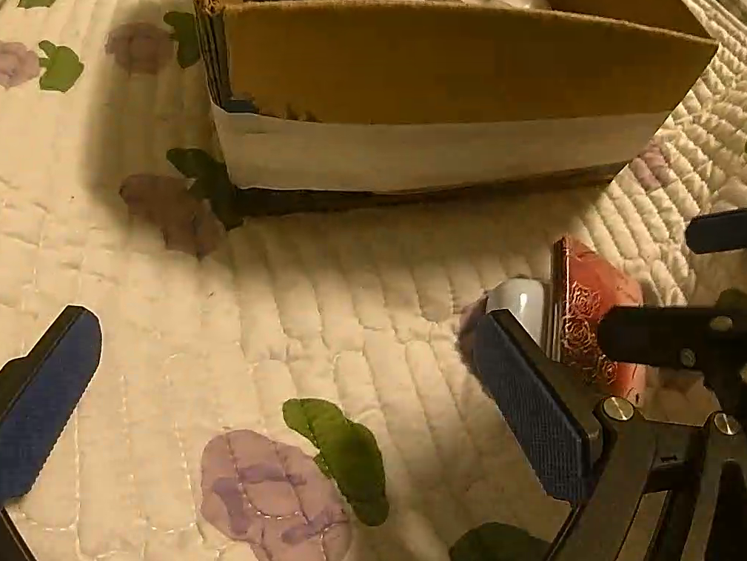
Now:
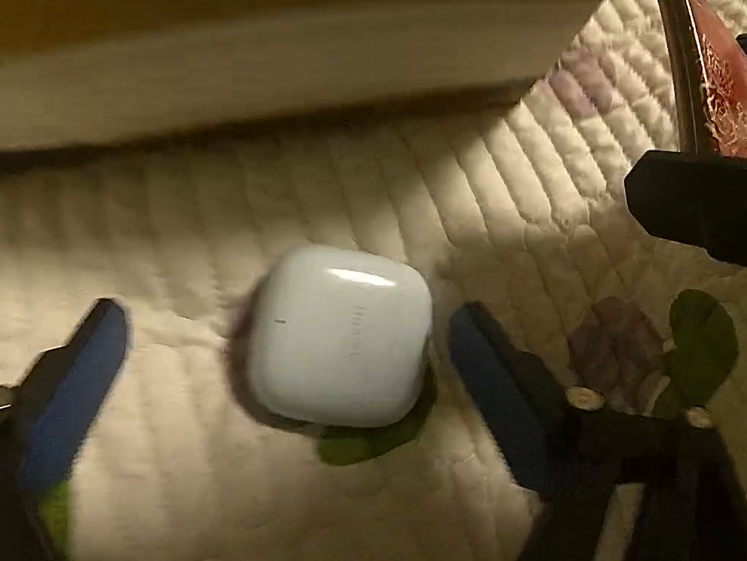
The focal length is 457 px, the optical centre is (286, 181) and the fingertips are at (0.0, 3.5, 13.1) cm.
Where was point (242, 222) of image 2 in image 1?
[465, 258]
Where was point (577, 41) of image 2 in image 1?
[649, 139]
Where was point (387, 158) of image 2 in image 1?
[543, 218]
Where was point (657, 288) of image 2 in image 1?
[703, 296]
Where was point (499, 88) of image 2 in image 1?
[605, 170]
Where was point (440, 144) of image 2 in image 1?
[570, 208]
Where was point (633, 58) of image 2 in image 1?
[682, 146]
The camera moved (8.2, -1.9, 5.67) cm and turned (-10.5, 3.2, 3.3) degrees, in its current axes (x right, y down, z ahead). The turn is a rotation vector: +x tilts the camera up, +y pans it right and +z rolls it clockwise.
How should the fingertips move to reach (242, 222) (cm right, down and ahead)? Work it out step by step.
Same point in image 1: (465, 258)
Lens distortion: too large to triangulate
Depth by eye ~ 13.9 cm
Right of the camera = (x - centre x) * depth / focal length = (242 - 286) * 13.9 / 457 = -1.3 cm
Down from the camera = (y - centre y) * depth / focal length = (222 - 181) * 13.9 / 457 = 1.2 cm
Offset = (right, down, depth) - fingertips = (-1.3, 1.2, 13.9) - (0.0, 3.5, 13.1) = (-1.3, -2.3, 0.8) cm
Between the fingers? no
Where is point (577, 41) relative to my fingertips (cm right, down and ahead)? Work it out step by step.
Same point in image 1: (649, 139)
Lens distortion: too large to triangulate
Depth by eye ~ 16.7 cm
Right of the camera ~ 13.1 cm
Down from the camera ~ -6.3 cm
Offset = (right, down, depth) - fingertips = (13.1, -6.3, 16.7) - (0.0, 3.5, 13.1) = (13.1, -9.8, 3.6) cm
Between the fingers? no
